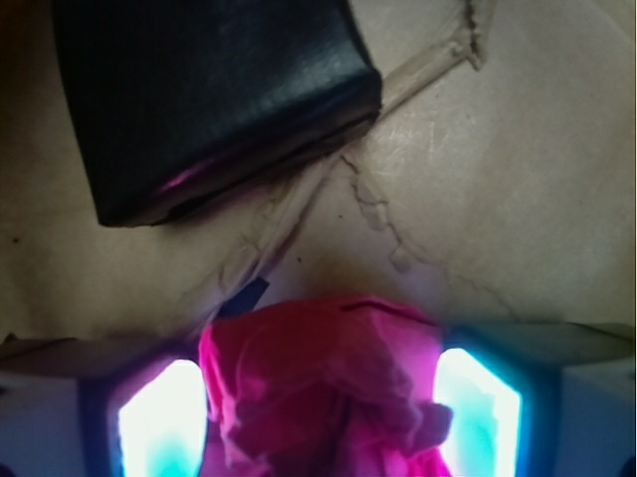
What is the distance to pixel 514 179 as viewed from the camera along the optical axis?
0.09m

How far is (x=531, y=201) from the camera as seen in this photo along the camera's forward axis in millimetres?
88

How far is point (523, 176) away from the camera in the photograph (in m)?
0.09
